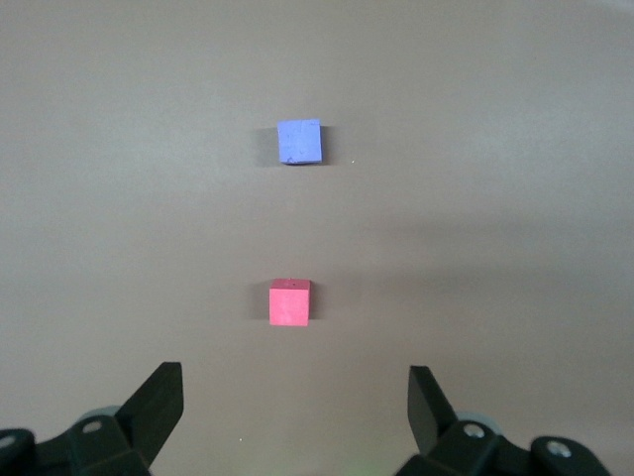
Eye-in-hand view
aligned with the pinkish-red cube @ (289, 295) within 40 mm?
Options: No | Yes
No
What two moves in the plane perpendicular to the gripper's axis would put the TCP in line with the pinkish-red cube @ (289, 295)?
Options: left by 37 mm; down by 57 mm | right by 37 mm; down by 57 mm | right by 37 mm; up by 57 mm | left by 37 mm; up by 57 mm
left by 37 mm; down by 57 mm
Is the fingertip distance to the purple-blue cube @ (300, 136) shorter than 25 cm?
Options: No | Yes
No
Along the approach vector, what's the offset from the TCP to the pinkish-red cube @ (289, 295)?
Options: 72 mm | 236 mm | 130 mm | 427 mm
427 mm
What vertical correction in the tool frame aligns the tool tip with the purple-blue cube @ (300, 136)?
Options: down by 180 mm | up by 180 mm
up by 180 mm
